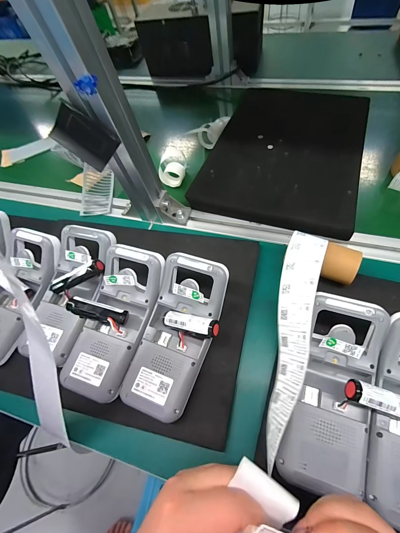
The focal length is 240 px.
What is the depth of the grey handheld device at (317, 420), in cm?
22.5
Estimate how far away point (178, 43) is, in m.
0.602
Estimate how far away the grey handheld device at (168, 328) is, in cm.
26.7
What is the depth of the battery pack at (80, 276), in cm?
29.5
